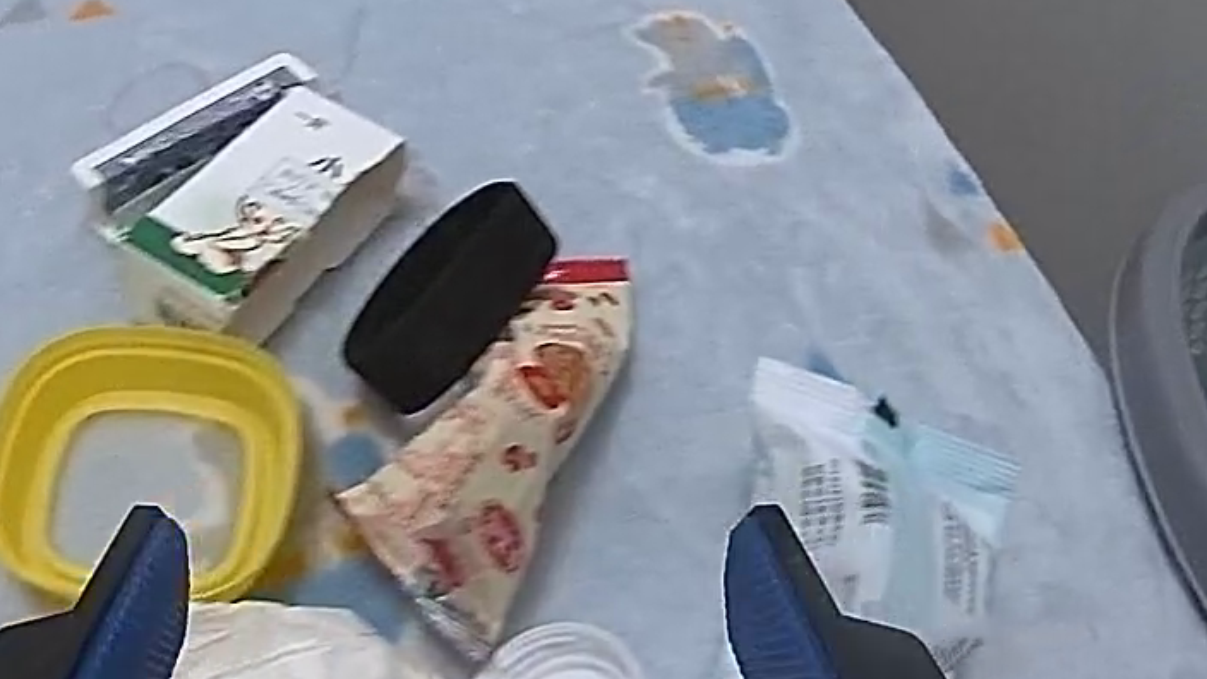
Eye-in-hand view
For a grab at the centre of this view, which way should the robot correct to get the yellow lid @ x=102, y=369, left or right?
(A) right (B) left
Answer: (B)
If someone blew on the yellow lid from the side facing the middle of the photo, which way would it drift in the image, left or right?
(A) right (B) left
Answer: (B)
